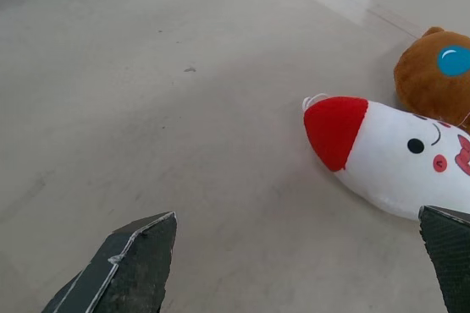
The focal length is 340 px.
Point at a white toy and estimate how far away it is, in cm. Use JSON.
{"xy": [397, 160], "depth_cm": 17.7}
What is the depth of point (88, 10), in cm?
27.5
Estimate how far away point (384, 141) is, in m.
0.18
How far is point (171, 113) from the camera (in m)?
0.22
